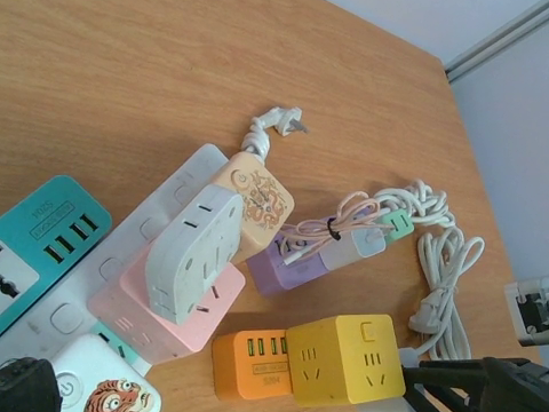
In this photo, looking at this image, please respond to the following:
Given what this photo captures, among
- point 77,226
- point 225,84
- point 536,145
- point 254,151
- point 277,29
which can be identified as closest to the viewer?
point 77,226

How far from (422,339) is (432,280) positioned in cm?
7.4

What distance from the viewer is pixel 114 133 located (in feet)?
1.18

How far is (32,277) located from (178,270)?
0.12 m

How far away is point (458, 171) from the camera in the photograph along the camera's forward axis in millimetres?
715

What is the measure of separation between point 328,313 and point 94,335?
0.26m

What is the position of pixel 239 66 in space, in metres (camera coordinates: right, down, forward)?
(-0.037, -0.148, 0.483)

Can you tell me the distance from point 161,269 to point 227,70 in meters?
0.32

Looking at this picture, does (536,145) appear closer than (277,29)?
No

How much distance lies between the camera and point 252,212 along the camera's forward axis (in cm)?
29.6

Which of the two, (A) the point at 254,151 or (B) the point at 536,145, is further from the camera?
(B) the point at 536,145

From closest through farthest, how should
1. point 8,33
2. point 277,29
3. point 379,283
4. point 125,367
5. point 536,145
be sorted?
point 125,367 → point 8,33 → point 379,283 → point 277,29 → point 536,145

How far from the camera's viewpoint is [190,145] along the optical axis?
0.40m

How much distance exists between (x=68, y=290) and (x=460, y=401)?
11.26 inches

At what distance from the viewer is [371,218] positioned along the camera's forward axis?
13.21 inches

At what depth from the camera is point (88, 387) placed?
7.72 inches

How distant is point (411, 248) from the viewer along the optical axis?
55.5 cm

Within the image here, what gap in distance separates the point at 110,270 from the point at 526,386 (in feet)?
0.84

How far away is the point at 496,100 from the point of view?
0.81 metres

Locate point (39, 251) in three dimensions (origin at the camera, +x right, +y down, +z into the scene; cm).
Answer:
(-14.0, 2.7, 26.1)

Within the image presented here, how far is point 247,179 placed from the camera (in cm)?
30.3

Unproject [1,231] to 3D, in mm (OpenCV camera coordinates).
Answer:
(-158, 15, 252)

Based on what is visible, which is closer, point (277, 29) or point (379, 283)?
point (379, 283)
